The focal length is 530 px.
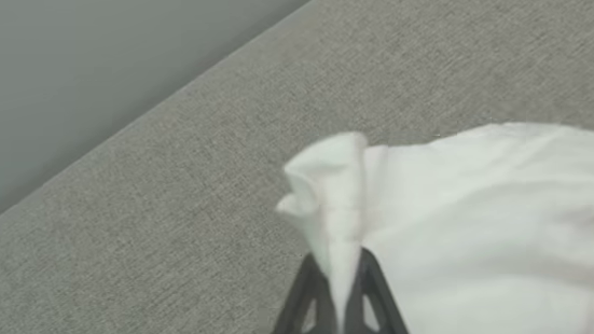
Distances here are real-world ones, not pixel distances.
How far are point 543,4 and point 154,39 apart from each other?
307 mm

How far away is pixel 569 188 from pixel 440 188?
35 millimetres

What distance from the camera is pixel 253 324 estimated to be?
0.587ft

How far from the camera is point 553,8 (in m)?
0.229

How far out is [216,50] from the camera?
47.5cm

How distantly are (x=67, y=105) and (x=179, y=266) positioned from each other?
0.971 ft

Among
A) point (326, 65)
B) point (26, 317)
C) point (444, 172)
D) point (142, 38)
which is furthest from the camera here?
point (142, 38)

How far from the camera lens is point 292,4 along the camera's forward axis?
0.477 meters

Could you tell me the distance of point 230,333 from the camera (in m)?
0.179

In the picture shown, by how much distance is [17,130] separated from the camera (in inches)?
17.28

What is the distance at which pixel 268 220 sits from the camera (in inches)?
7.90

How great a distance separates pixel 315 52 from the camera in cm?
25.2

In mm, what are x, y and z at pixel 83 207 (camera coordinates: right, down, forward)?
(-93, 18, 235)

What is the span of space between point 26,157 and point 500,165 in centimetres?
43.3

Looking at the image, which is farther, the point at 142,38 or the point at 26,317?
the point at 142,38

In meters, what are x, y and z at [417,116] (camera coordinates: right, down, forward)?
(0.048, -0.020, 0.211)

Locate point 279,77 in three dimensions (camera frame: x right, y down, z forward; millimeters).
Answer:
(-7, -41, 249)

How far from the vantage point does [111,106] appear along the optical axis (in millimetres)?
465

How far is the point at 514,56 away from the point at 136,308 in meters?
0.179

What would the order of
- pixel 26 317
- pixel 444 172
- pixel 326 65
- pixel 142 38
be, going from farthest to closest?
pixel 142 38, pixel 326 65, pixel 26 317, pixel 444 172

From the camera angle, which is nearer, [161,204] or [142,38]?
[161,204]

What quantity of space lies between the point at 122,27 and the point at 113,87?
2.15 inches
